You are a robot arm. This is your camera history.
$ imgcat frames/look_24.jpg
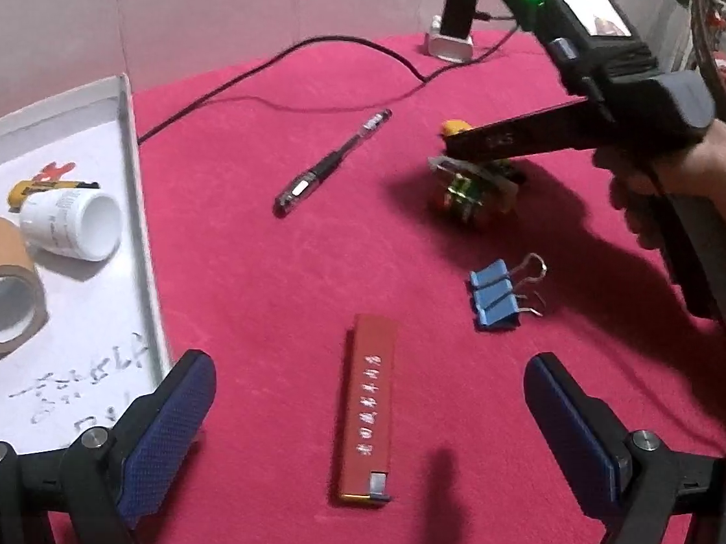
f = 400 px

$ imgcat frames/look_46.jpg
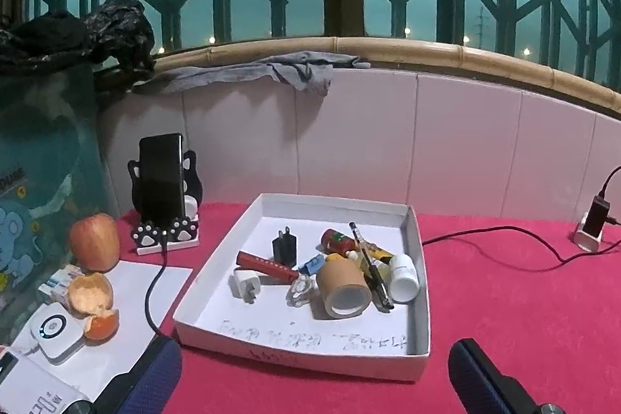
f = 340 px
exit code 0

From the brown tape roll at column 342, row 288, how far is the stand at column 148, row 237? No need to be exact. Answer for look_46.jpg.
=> I'd say 0.31 meters.
